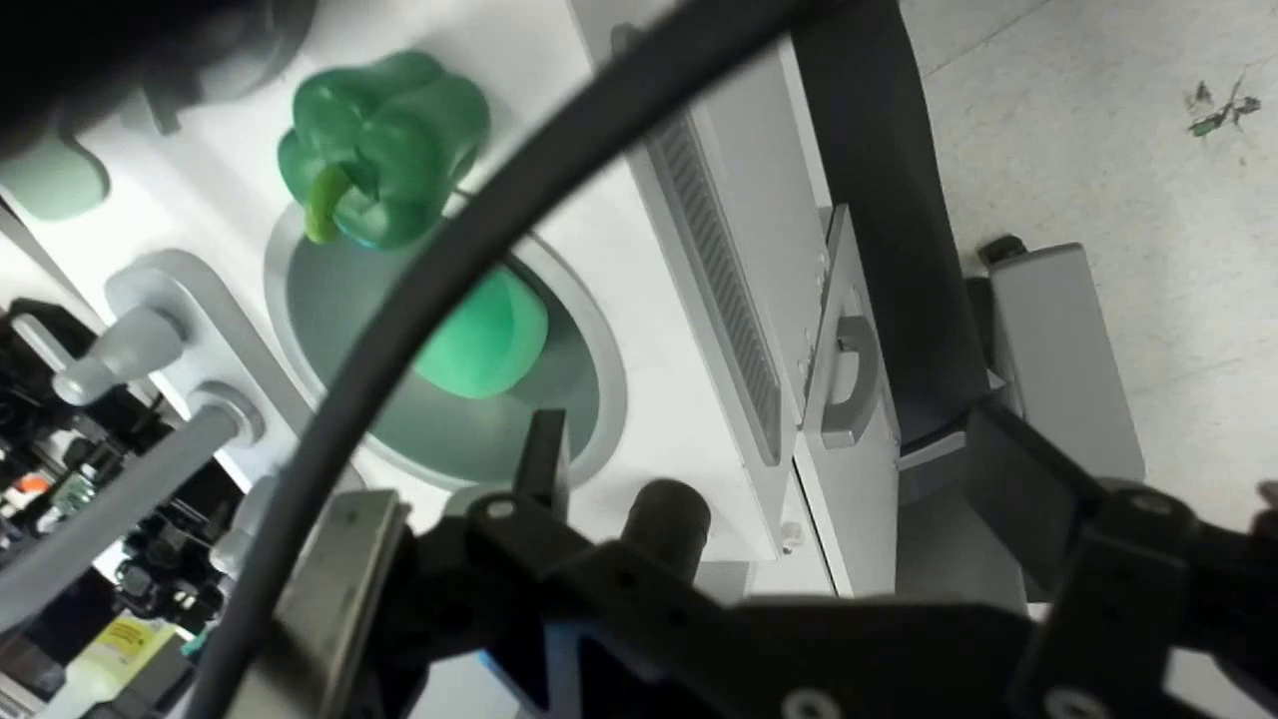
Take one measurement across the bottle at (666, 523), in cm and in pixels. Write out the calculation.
Actual size ~ 3.4 cm
Endpoints: (632, 506), (706, 543)
Size in the image = sqrt((706 - 632)**2 + (543 - 506)**2) = 83 px
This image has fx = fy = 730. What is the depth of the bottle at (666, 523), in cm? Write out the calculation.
Distance from the camera = focal length * actual size / size in the image = 730 * 3.4 / 83 = 29.9 cm
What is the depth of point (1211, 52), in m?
0.897
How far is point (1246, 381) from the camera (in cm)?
112.0
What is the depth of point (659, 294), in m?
0.252
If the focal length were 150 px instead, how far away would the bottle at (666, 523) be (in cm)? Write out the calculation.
Distance from the camera = focal length * actual size / size in the image = 150 * 3.4 / 83 = 6.1 cm
